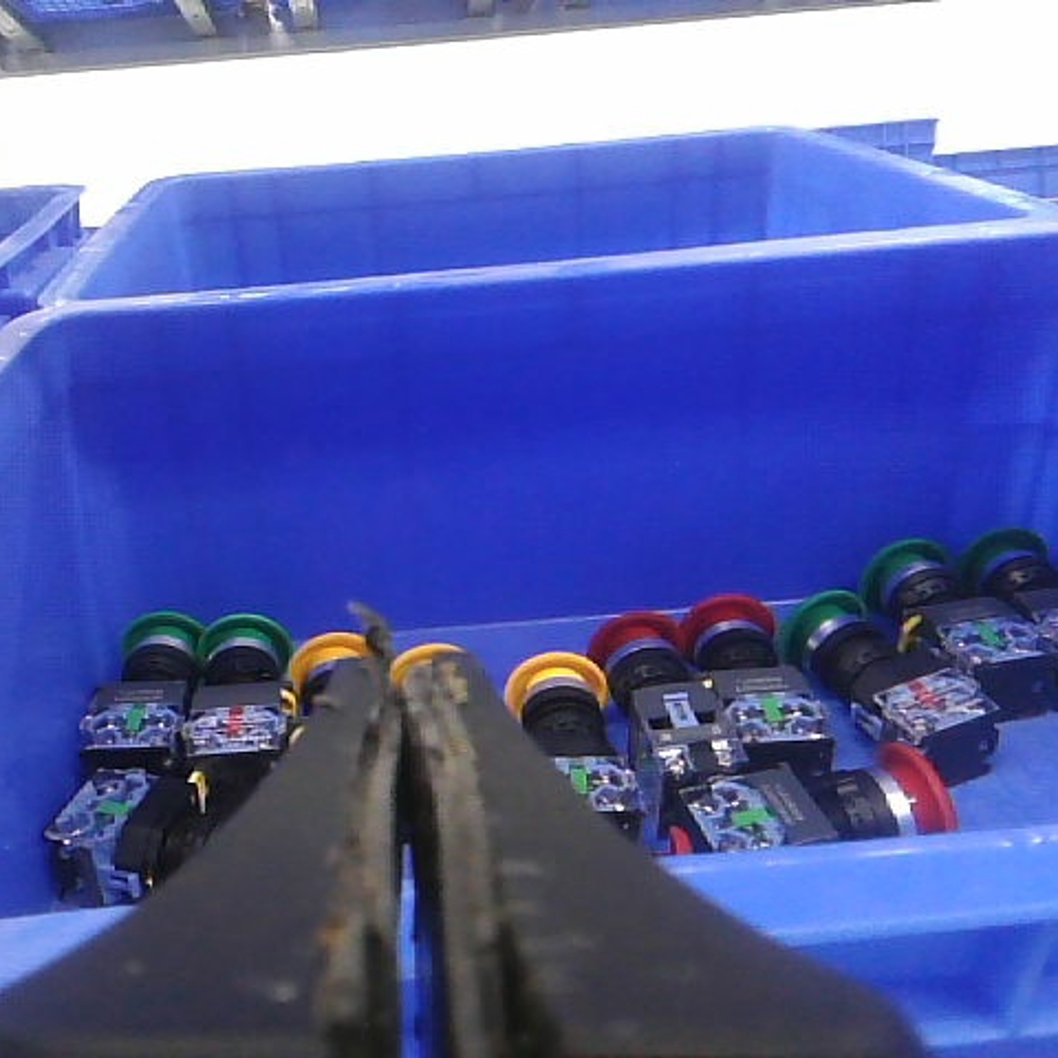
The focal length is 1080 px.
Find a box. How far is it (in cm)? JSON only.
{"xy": [757, 186], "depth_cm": 72.5}
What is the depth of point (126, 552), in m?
0.44
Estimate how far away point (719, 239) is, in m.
0.73
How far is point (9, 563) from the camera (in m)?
0.34
